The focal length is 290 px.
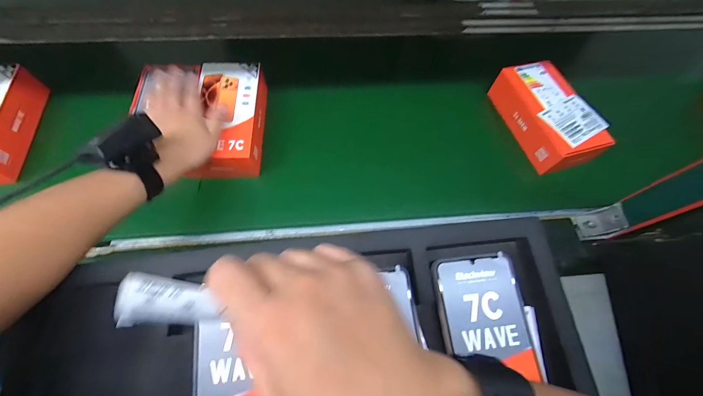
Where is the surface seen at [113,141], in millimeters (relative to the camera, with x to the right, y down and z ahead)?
(-224, -53, 278)

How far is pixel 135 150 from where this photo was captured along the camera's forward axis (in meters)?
0.30

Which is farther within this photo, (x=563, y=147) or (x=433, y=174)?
(x=433, y=174)

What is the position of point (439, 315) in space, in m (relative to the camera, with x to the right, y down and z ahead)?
(0.082, 0.109, 0.274)

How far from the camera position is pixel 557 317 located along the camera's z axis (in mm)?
264

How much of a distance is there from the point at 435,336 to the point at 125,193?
326mm

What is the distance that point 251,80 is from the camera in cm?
46.4

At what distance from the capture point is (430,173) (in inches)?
27.49

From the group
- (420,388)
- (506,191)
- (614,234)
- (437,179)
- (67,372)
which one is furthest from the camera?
(437,179)

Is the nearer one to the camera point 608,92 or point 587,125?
point 587,125

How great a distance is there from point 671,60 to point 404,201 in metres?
1.20

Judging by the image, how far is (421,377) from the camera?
140mm

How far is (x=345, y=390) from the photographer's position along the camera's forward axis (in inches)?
5.05

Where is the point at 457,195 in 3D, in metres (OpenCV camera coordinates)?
(0.233, -0.006, 0.645)

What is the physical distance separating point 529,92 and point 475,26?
0.845 ft

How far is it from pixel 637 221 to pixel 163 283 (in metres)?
0.55

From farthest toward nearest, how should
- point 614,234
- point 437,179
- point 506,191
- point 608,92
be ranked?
point 608,92 > point 437,179 > point 506,191 > point 614,234

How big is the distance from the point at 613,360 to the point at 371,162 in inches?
22.66

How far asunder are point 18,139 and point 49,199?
333 millimetres

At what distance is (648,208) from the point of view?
15.46 inches

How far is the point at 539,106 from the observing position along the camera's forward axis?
46.6 centimetres

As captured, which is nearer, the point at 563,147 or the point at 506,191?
the point at 563,147

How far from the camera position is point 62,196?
0.813 ft
